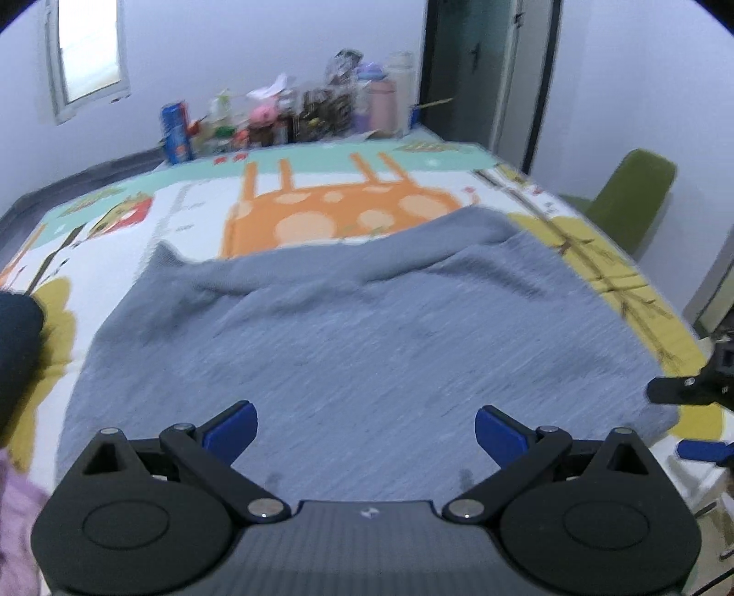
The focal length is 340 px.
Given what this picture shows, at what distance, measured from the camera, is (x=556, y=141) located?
141.6 cm

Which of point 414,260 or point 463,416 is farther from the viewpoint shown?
point 414,260

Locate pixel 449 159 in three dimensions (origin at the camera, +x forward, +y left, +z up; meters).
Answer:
(0.683, -0.182, 0.370)

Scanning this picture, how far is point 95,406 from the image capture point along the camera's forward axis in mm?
175

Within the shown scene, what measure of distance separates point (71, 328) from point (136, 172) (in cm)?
131.6

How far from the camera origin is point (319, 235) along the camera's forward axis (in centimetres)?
40.8

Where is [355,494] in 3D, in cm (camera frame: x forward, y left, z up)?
(18.9, 0.7, -10.0)

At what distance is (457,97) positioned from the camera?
6.889 feet

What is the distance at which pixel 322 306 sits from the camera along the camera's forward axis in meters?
0.291

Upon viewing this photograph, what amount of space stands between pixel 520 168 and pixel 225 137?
1.605 meters

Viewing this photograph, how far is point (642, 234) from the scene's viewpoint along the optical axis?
107.8 cm

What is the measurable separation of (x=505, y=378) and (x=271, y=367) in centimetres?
17.6

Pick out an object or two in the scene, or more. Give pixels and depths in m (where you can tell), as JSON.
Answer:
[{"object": "pinkish cloth", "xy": [19, 518]}, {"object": "cartoon-print mat", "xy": [321, 202], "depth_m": 0.474}]

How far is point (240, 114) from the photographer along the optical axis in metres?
0.690

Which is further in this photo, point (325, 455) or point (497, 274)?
point (497, 274)

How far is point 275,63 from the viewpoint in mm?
1048

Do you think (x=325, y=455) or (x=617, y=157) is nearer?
(x=325, y=455)

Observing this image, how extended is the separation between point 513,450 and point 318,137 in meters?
0.810
